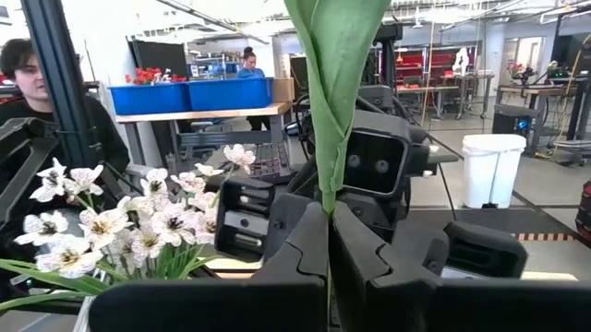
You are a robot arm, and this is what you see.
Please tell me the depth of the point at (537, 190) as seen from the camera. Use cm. 279 cm
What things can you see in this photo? There are flowers, a green leaf, black gripper fingers, bins, tables and two people.
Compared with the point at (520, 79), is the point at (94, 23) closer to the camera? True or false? true
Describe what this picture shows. A black gripper holds a green leafy stem upright beside a bunch of flowers, with robot parts, two people and a large workshop behind it.
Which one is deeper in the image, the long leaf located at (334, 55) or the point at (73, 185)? the point at (73, 185)
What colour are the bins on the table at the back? They are blue.
